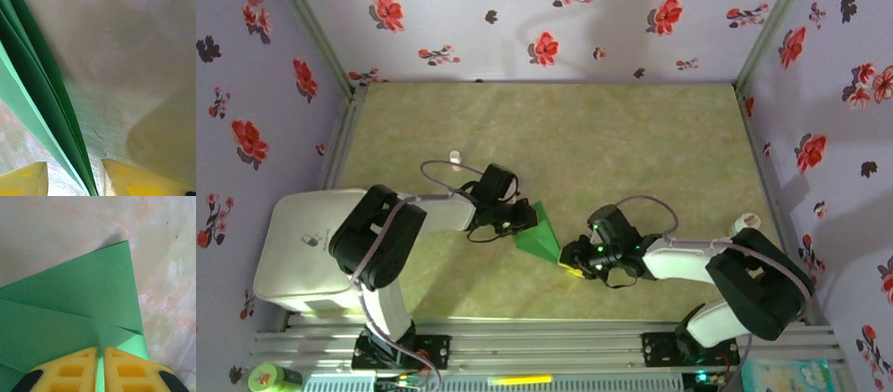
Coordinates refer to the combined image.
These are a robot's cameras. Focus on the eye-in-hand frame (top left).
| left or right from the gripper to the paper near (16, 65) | left |
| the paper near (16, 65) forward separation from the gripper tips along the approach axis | 3 cm |
